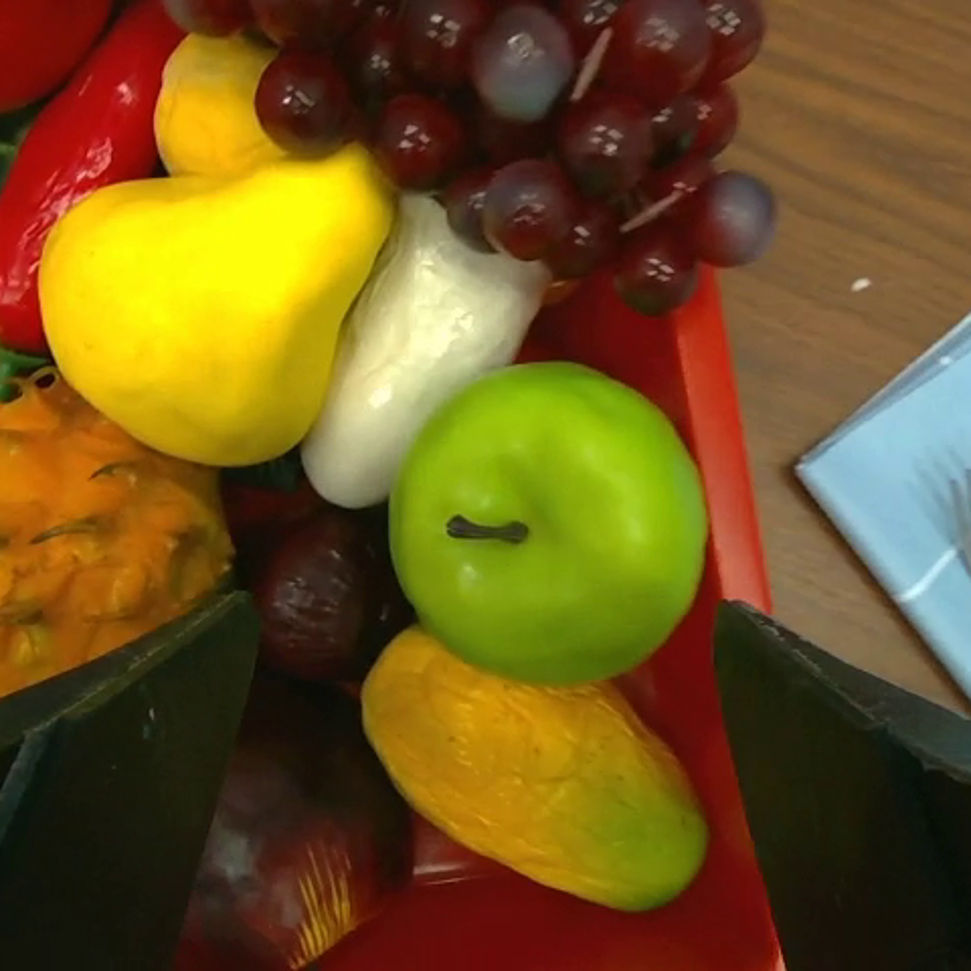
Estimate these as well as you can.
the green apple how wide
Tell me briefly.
Just about 7.2 cm.

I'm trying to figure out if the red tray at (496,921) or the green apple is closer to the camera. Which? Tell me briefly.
The nearer one is the green apple.

